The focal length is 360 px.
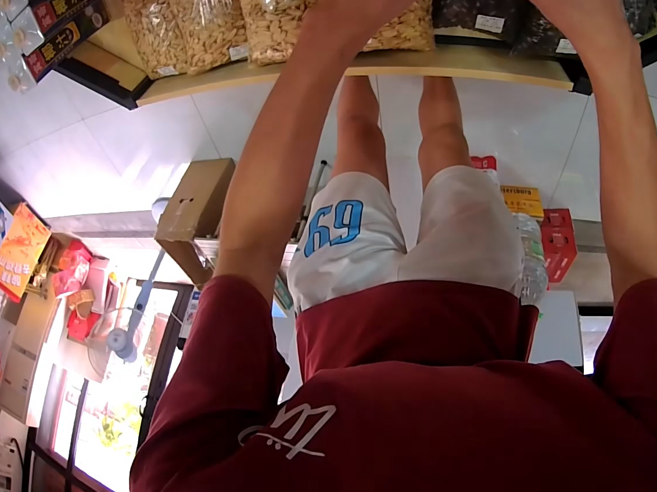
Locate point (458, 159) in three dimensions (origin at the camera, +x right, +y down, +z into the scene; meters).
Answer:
(0.264, -0.181, 0.687)

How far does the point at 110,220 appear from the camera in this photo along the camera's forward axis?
2601mm

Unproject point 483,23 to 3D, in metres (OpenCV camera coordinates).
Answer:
(0.208, -0.330, 0.408)

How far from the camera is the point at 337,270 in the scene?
0.58 m

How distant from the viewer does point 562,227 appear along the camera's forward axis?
4.818 ft

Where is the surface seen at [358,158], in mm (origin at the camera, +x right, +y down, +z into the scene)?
(56, -171, 685)

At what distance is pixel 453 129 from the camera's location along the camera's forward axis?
2.512ft

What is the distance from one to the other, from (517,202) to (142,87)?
1.50 metres

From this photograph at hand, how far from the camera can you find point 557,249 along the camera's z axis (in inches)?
55.18

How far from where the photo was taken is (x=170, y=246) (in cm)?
163.3

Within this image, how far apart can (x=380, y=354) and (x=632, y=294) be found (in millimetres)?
320

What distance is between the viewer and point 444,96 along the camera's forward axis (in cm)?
81.0

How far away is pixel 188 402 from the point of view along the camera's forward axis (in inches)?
9.01

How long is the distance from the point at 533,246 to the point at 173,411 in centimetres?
141.9

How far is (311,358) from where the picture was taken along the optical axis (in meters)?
0.53

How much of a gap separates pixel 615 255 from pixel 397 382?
259 mm
